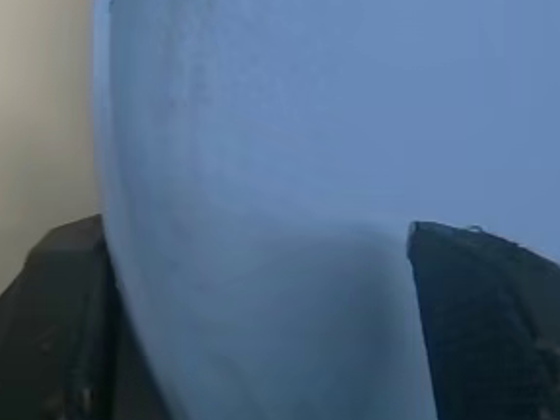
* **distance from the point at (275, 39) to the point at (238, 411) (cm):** 6
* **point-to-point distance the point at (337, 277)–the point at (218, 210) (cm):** 2
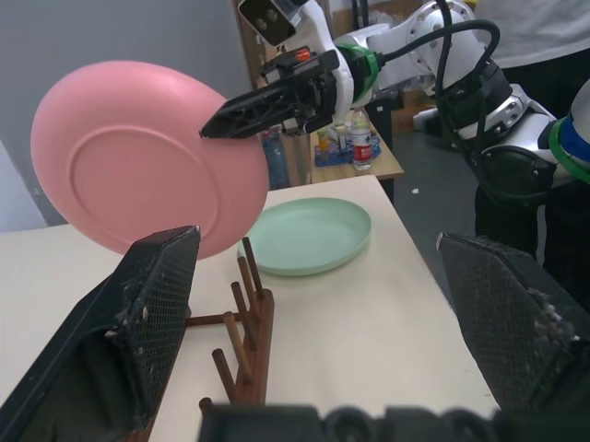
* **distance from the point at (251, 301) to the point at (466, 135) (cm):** 27
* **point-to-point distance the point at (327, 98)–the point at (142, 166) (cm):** 14
